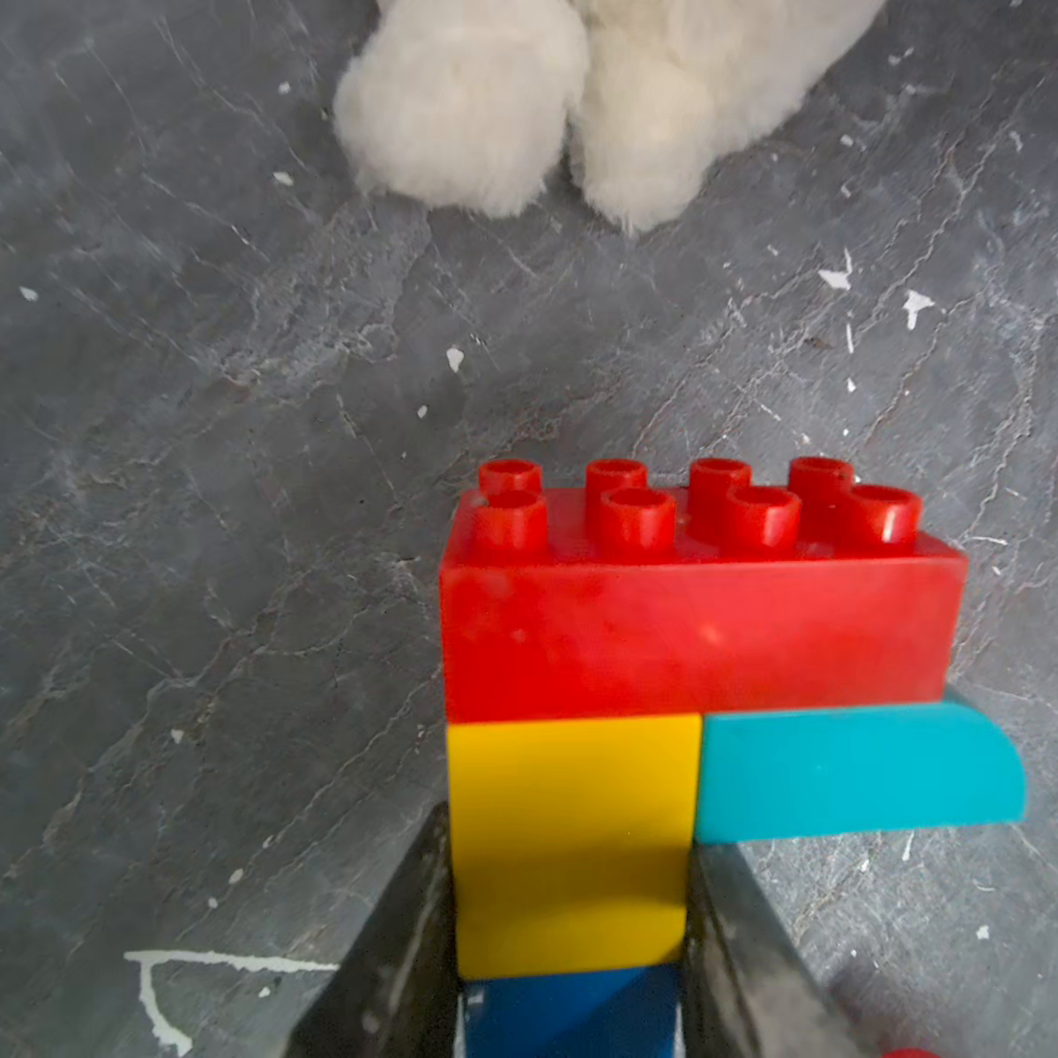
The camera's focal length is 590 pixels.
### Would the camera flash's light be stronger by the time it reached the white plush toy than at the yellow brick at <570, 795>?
no

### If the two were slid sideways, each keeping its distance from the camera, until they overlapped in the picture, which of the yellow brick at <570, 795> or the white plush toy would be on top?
the yellow brick

